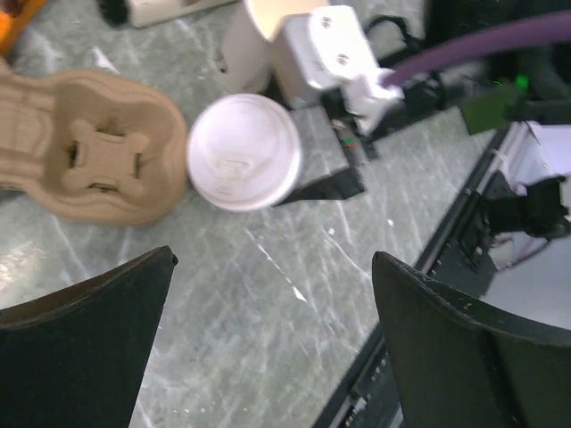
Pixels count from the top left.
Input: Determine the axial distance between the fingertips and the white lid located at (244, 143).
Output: I'd say 0.123 meters.
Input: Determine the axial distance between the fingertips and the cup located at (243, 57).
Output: I'd say 0.235 meters.
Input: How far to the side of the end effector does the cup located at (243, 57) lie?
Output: Best guess: 0.035 meters to the left.
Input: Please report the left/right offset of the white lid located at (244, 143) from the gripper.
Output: Something like 0.025 meters to the left.
